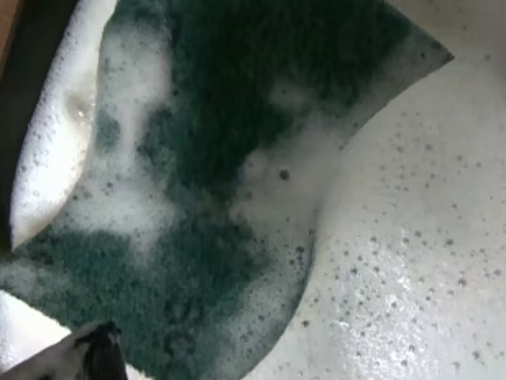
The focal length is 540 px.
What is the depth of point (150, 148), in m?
0.138
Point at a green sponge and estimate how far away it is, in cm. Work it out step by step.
Pixel: (216, 163)
Edge pixels: (98, 77), (319, 214)
Size in pixels = √((319 - 98)² + (214 - 77)²) = 260 px
Actual size ≈ 6.8 cm
Distance = focal length × actual size / size in pixels = 540 × 6.8 / 260 = 14.1 cm
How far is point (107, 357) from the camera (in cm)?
9.2
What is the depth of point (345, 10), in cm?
13.1
